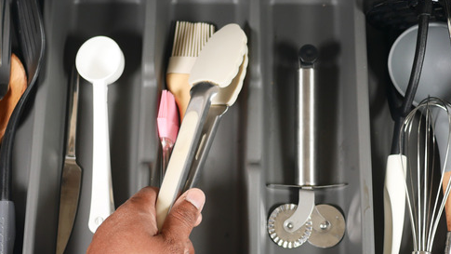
- range to the point at <32, 81>: 27.7 in
- range to the pizza cutter at <305, 210>: 28.1 in
- range to the point at <205, 66>: 27.1 in
- range to the point at <269, 54>: 30.0 in
- range to the point at <152, 33>: 28.2 in
